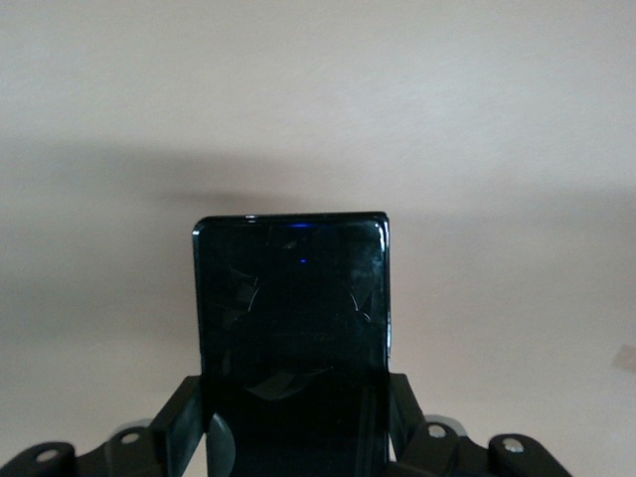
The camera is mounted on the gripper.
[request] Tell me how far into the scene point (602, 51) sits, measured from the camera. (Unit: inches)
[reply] The camera is 10.8 inches from point (602, 51).
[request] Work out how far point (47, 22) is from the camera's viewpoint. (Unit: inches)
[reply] About 9.7 inches.
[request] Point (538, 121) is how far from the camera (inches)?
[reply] 11.2 inches or so.
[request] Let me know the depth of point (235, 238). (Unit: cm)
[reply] 13.9 centimeters, roughly.
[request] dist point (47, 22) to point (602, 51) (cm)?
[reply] Around 38.0 centimeters.
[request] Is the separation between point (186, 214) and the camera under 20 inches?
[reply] yes
